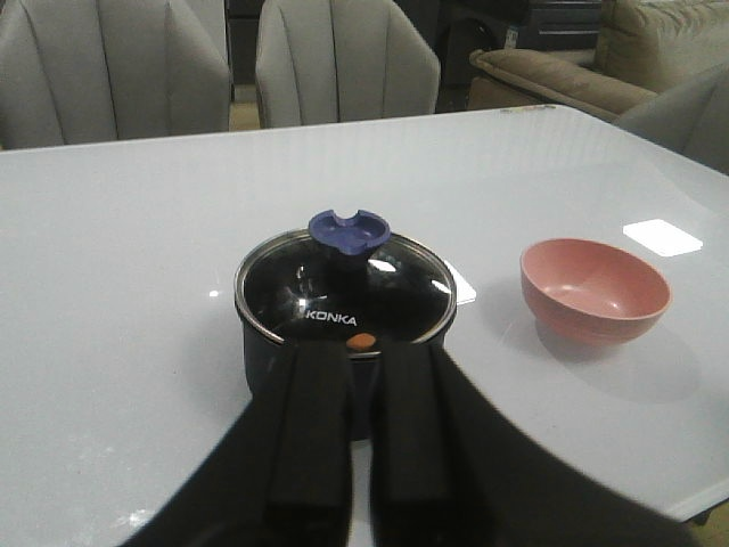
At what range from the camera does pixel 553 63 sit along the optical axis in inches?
70.11

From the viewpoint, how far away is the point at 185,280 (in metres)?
0.57

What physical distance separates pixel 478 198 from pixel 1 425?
60.6 centimetres

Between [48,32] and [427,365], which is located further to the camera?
[48,32]

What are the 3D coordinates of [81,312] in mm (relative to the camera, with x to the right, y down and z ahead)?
(-264, 60, 523)

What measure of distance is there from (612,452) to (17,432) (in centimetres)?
43.9

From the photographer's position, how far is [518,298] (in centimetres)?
58.8

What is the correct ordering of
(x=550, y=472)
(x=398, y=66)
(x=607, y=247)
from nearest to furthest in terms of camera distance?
(x=550, y=472), (x=607, y=247), (x=398, y=66)

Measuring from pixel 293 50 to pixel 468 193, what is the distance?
2.530ft

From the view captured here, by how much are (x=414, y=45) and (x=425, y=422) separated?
1.45 meters

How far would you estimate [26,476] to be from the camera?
377 mm

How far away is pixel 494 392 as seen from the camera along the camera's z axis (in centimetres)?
46.9

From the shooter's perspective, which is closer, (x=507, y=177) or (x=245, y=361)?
(x=245, y=361)

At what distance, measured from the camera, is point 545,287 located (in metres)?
0.56

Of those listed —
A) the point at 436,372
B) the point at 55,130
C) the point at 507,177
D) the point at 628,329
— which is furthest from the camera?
the point at 55,130

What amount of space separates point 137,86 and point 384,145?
689mm

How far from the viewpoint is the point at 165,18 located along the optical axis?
49.76 inches

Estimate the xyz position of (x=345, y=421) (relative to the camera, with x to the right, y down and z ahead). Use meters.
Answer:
(-0.003, 0.028, 0.090)

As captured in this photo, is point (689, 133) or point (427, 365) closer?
point (427, 365)

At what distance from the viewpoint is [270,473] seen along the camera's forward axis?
2.95 inches

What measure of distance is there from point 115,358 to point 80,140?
0.97 meters

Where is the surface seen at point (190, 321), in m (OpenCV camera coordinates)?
(-0.162, 0.069, 0.521)

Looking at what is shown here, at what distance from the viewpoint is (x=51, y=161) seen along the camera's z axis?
2.611 ft
